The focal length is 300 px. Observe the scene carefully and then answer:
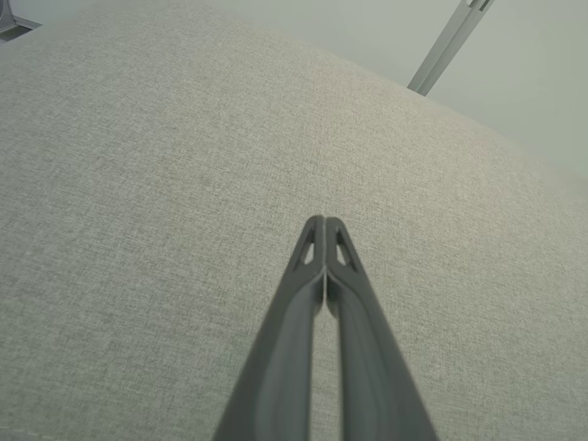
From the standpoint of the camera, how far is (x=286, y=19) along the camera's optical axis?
0.613 metres

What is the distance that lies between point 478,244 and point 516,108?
0.669 m

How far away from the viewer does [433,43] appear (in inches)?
23.99

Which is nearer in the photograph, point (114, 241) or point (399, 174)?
point (114, 241)

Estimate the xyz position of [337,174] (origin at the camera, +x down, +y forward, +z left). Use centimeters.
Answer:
(-3.7, 23.8, -3.5)

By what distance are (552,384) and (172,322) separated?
0.837 feet

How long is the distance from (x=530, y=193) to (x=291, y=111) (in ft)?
0.957

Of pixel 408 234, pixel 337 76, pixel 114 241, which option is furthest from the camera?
pixel 337 76

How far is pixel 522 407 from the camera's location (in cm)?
18.3

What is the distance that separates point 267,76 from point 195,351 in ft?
0.832

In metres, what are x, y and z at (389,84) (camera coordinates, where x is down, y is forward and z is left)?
(-0.185, 0.391, -0.129)

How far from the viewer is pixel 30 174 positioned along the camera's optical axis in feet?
0.560

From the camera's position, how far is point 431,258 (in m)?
0.219

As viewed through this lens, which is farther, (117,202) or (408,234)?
(408,234)

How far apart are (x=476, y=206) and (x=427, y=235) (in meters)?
0.082

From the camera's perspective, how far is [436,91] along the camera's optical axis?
695 millimetres

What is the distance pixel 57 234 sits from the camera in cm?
15.9

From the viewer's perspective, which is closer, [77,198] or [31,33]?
[77,198]

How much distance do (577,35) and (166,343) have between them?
895 mm

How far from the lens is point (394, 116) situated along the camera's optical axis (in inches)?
12.86

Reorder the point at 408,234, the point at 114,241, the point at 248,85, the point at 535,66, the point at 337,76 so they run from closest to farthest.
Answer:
the point at 114,241 < the point at 408,234 < the point at 248,85 < the point at 337,76 < the point at 535,66

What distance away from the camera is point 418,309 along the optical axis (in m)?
0.195

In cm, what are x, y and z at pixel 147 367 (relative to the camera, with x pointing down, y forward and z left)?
(6.9, 14.3, 6.9)
